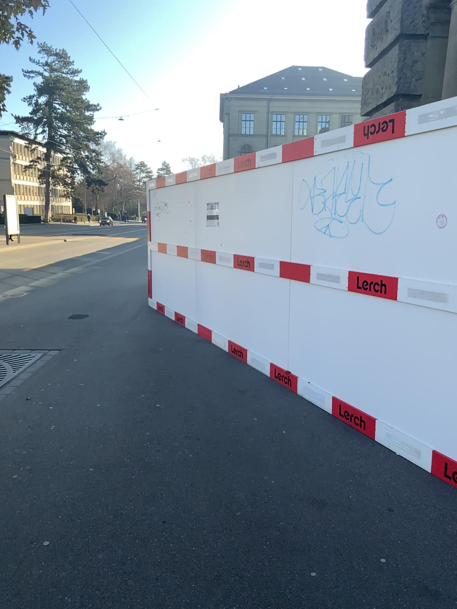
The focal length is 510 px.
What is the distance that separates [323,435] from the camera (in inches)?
140

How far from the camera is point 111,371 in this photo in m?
4.86

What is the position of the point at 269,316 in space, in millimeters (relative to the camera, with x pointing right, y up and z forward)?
(393, -177, 4809)

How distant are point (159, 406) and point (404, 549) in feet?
7.35

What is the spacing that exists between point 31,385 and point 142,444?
1664 mm

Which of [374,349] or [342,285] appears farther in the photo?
[342,285]

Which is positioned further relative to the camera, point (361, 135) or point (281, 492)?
point (361, 135)

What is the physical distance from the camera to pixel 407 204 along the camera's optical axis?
3059 millimetres

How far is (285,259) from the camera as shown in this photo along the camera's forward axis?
4.47 meters

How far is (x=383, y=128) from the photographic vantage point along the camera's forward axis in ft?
10.5

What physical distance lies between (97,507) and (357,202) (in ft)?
8.27

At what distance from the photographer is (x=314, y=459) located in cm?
322

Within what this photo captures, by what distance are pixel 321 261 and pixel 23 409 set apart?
265cm

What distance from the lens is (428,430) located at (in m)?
2.99

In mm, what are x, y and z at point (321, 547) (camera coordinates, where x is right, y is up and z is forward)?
(429, -1143, 2318)

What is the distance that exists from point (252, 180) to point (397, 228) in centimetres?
205

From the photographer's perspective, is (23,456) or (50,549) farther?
(23,456)

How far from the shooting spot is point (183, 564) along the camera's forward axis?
221 centimetres

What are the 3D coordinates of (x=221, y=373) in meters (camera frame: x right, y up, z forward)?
(-0.06, -0.72, 4.82)

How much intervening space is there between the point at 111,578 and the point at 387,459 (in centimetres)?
187

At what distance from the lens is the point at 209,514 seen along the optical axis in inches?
102

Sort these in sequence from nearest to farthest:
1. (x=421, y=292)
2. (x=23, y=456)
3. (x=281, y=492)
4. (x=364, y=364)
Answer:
1. (x=281, y=492)
2. (x=421, y=292)
3. (x=23, y=456)
4. (x=364, y=364)

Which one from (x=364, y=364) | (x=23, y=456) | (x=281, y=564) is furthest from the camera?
(x=364, y=364)
